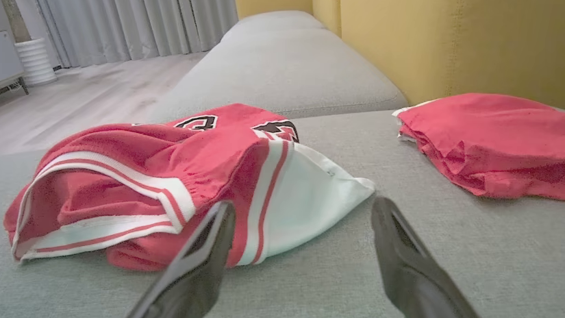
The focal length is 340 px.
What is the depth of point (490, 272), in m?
0.218
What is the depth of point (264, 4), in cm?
267.4
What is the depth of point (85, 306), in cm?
22.3
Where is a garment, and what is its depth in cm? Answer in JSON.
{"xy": [125, 188], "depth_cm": 24.8}
